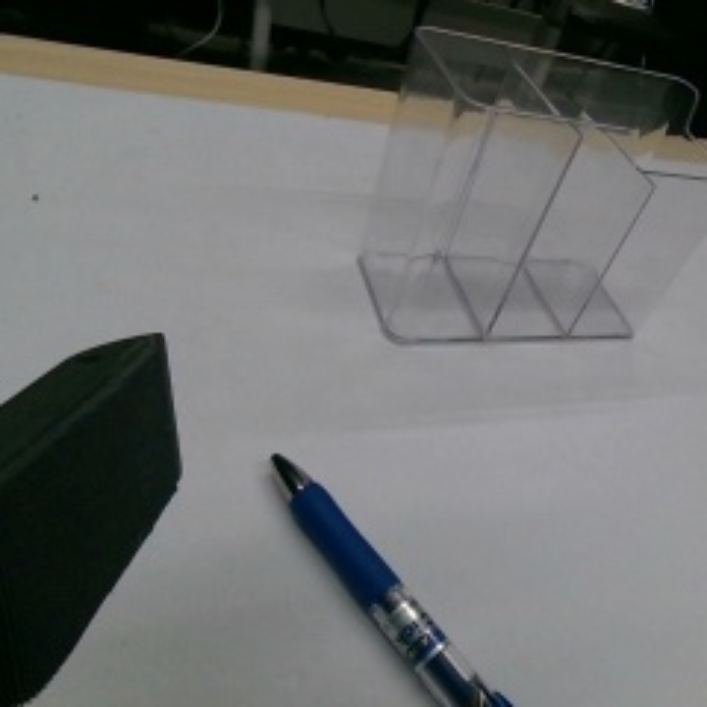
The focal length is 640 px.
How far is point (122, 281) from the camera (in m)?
0.239
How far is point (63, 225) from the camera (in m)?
0.251
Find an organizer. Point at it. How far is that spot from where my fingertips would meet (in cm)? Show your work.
Where the fingertips would meet: pixel (493, 365), depth ~ 11.2 cm
Organizer: pixel (555, 190), depth ~ 22.1 cm
Ahead = object depth - fingertip depth = 22.1 - 11.2 = 10.9 cm
Right of the fingertips ~ 3.1 cm
Down from the fingertips ~ -5.9 cm
Distance = sqrt(ahead**2 + right**2 + down**2) = sqrt(10.9**2 + 3.1**2 + (-5.9)**2) = 12.8 cm
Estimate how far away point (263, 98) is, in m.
0.411
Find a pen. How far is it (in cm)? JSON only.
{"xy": [407, 625], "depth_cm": 16.7}
